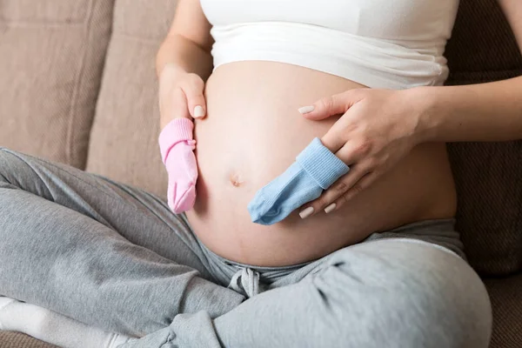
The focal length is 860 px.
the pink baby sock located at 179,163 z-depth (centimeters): 96
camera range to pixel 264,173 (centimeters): 92
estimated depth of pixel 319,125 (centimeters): 91
